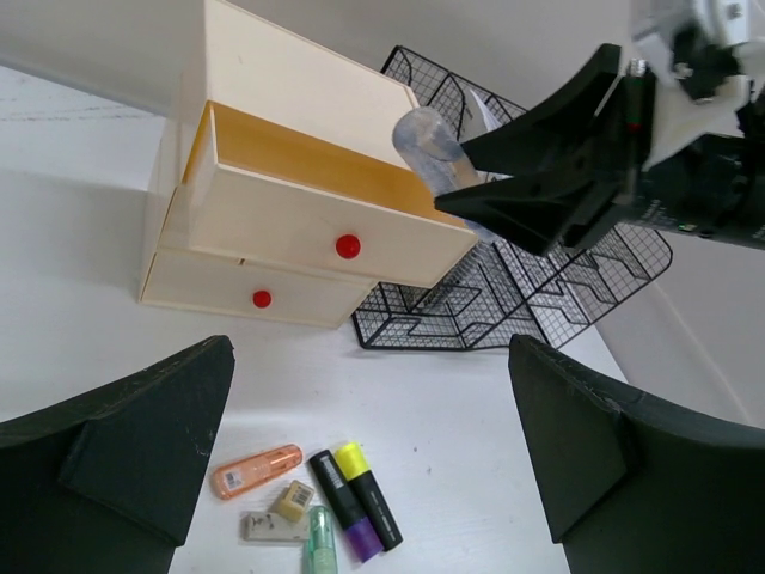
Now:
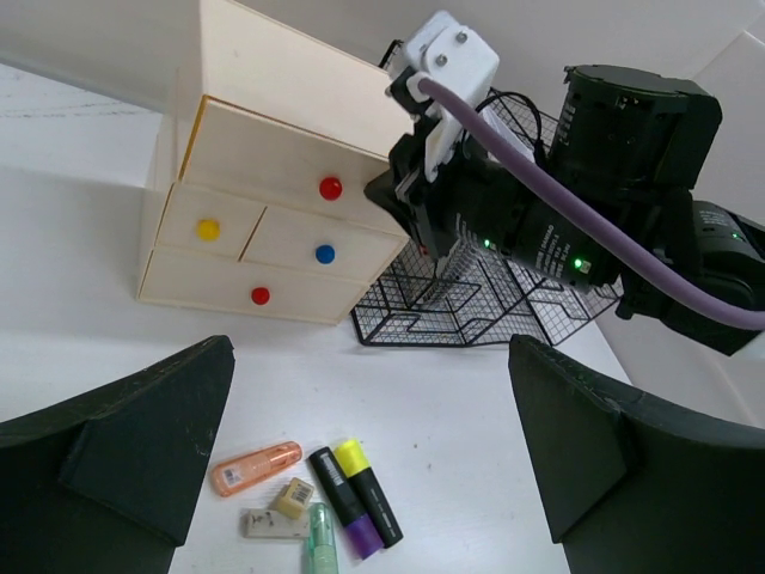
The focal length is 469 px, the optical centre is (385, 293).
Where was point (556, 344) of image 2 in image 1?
[556, 348]
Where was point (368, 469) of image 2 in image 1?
[368, 472]
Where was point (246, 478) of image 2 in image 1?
[247, 482]
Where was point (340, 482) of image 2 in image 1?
[340, 485]
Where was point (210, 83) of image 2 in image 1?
[214, 88]
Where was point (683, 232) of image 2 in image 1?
moved
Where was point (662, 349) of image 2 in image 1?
[662, 354]
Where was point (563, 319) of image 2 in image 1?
[563, 324]
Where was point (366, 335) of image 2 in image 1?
[366, 338]
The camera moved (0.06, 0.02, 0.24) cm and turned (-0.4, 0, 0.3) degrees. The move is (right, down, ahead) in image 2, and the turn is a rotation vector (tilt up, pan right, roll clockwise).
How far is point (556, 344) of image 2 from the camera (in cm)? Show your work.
In image 1: (556, 348)
Lens distortion: small
Without the rotation = (556, 348) rotated by (0.4, 0, -0.3) degrees = (556, 344)
Disparity in x = 556 - 556 = 0 px, too small to triangulate
Estimated depth ~ 82.1 cm
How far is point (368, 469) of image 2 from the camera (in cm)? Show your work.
In image 1: (368, 472)
Lens distortion: small
Without the rotation = (368, 472) rotated by (0.4, 0, -0.3) degrees = (369, 468)
Disparity in x = 369 - 368 = 1 px, too small to triangulate
Estimated depth ~ 46.3 cm
